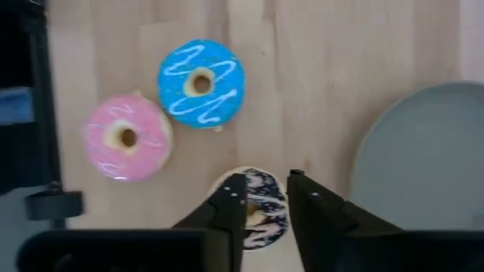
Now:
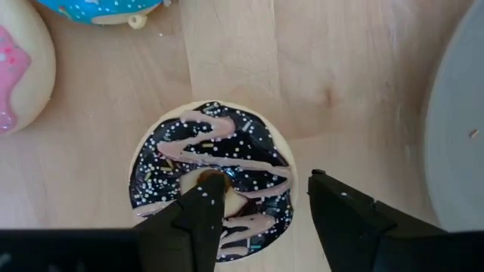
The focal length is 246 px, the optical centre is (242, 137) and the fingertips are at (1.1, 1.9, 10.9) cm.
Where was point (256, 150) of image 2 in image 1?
[272, 192]
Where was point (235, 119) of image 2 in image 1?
[263, 177]
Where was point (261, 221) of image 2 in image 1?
[273, 227]
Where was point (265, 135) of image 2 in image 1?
[276, 185]
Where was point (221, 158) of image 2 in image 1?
[255, 195]
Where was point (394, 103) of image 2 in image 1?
[340, 170]
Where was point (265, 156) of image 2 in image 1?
[276, 195]
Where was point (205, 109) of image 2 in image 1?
[248, 171]
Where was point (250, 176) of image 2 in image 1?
[269, 204]
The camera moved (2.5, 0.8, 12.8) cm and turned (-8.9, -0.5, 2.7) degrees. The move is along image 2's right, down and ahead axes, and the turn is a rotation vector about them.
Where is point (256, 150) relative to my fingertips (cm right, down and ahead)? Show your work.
Same point in image 1: (272, 192)
Lens distortion: small
Corrected for the turn = (272, 192) rotated by (8.9, 0.5, -2.7) degrees = (275, 151)
Shift in x = 275 - 256 = 19 px
Pixels from centre = 275 - 242 = 33 px
Depth = (focal length * move right - pixels from centre * move ahead) / shift = (246 * 2.5 - 33 * 12.8) / 19 = (615 - 422.4) / 19 = 192.6 / 19 = 10.1 cm
Right of the camera = (x - centre x) * depth / focal length = (256 - 242) * 10.1 / 246 = 0.6 cm
Down from the camera = (y - centre y) * depth / focal length = (150 - 137) * 10.1 / 246 = 0.5 cm
Offset = (right, down, depth) - fingertips = (0.6, 0.5, 10.1) - (1.1, 1.9, 10.9) = (-0.5, -1.4, -0.8) cm
Between the fingers? maybe
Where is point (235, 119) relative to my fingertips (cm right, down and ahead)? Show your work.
Same point in image 1: (263, 177)
Lens distortion: small
Corrected for the turn = (263, 177) rotated by (8.9, 0.5, -2.7) degrees = (266, 137)
Shift in x = 266 - 235 = 31 px
Pixels from centre = 266 - 242 = 24 px
Depth = (focal length * move right - pixels from centre * move ahead) / shift = (246 * 2.5 - 24 * 12.8) / 31 = (615 - 307.2) / 31 = 307.8 / 31 = 9.9 cm
Right of the camera = (x - centre x) * depth / focal length = (235 - 242) * 9.9 / 246 = -0.3 cm
Down from the camera = (y - centre y) * depth / focal length = (119 - 137) * 9.9 / 246 = -0.7 cm
Offset = (right, down, depth) - fingertips = (-0.3, -0.7, 9.9) - (1.1, 1.9, 10.9) = (-1.4, -2.6, -1.0) cm
Between the fingers? no
